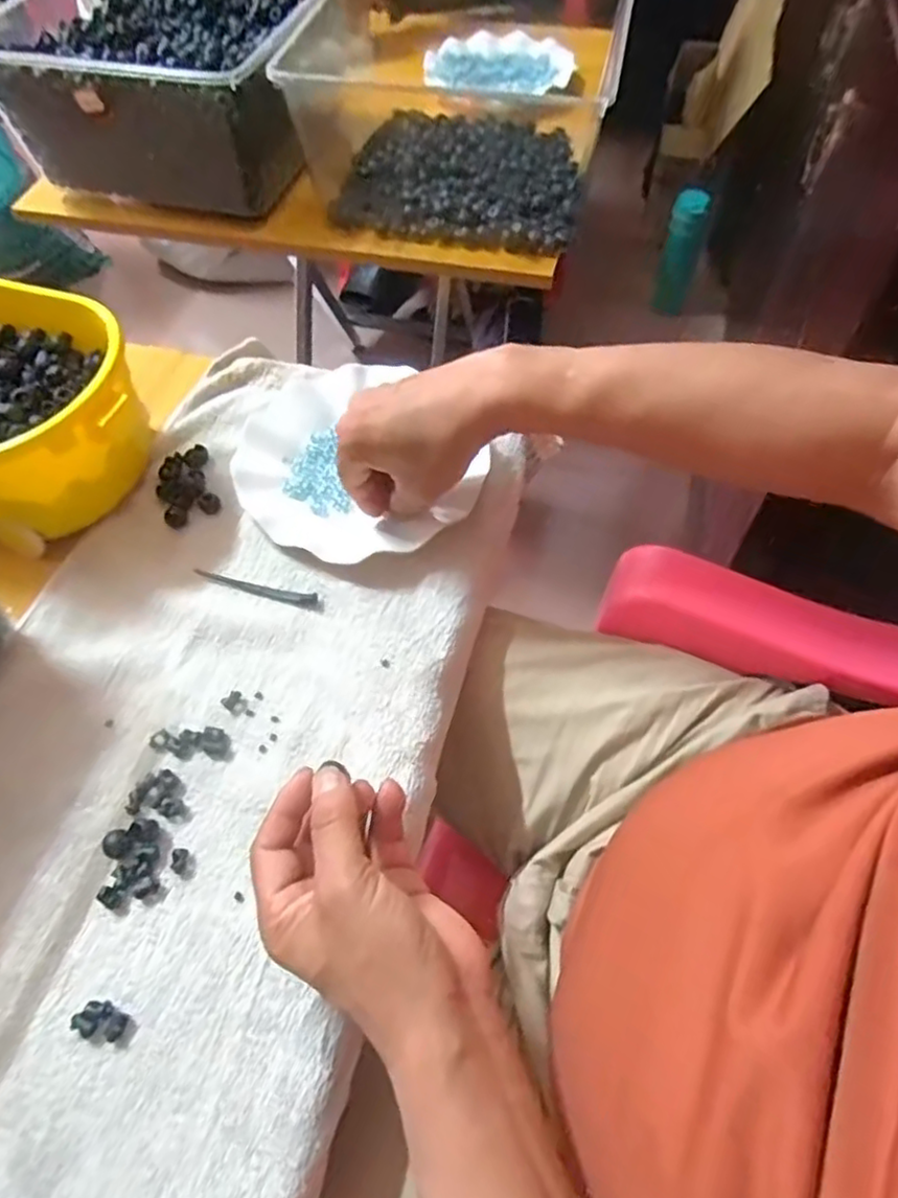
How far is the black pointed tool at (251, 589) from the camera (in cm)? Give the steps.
Edges: (199, 577), (320, 602)
Real span across the view ~ 8.4 cm
Span in pixels = sqrt((320 - 199)**2 + (602 - 577)**2) = 124 px
Focal length ~ 690 px
Distance = focal length * real span / span in pixels = 690 * 8.4 / 124 = 46.7 cm
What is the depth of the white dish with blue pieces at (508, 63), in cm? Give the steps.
Edges: (423, 57), (576, 66)
Real span across the view ~ 19.3 cm
Span in pixels = sqrt((576 - 423)**2 + (66 - 57)**2) = 153 px
Distance = focal length * real span / span in pixels = 690 * 19.3 / 153 = 87.0 cm
